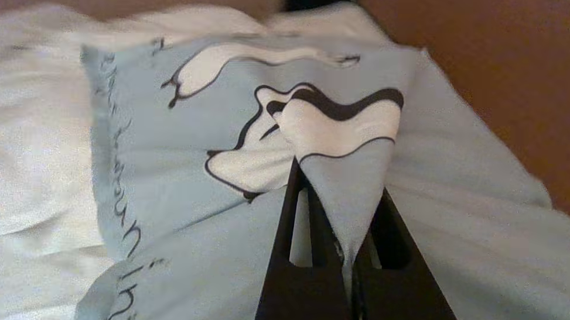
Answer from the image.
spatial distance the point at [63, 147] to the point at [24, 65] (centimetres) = 62
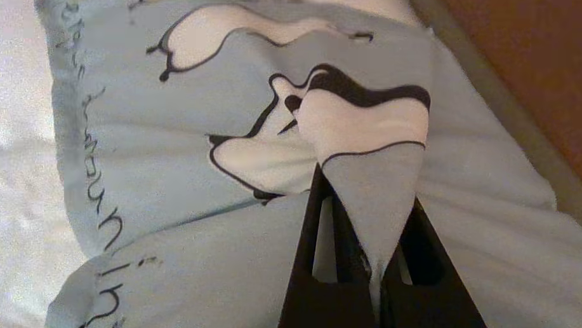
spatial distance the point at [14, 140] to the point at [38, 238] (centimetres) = 16
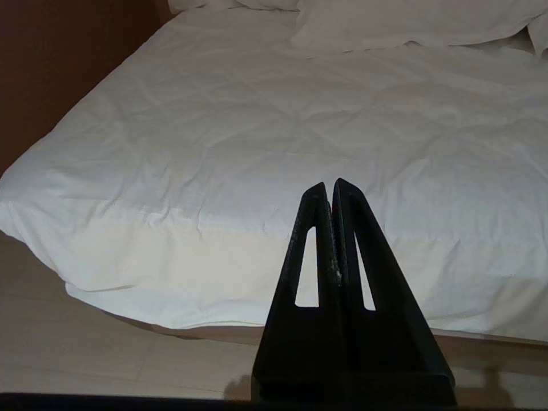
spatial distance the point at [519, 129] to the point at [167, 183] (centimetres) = 64
